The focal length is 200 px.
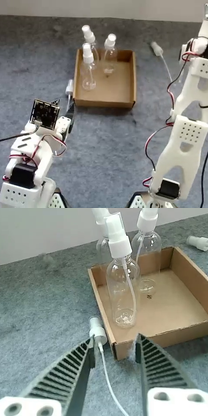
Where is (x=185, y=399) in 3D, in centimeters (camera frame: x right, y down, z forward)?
(3.3, 3.6, 8.0)

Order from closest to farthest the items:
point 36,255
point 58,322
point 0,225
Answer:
point 58,322
point 0,225
point 36,255

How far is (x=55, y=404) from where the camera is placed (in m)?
0.071

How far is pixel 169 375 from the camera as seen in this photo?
3.87 inches

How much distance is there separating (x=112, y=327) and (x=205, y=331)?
11.7 cm

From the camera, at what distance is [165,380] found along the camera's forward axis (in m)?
0.096

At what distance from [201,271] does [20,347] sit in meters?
0.274

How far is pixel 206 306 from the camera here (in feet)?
0.883

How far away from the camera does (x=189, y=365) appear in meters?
0.229

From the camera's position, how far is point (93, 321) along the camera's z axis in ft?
0.886

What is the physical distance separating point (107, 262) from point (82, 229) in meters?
0.183

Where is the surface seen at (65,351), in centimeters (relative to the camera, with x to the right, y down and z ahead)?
(-5.2, 5.3, 26.4)

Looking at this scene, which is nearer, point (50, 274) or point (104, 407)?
point (104, 407)

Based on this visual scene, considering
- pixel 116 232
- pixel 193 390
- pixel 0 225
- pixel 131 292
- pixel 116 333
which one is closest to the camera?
pixel 193 390

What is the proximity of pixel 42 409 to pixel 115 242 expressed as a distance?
6.56 inches

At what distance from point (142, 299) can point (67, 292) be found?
0.424 ft

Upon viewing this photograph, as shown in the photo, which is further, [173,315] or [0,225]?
[0,225]

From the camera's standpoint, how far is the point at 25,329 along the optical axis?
29.9 centimetres

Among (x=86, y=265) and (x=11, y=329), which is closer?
(x=11, y=329)

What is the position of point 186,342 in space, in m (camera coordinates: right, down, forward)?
(0.104, 0.038, 0.249)

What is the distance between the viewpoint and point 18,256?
16.66 inches

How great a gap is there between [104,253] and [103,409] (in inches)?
7.57

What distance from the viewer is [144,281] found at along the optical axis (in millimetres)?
330
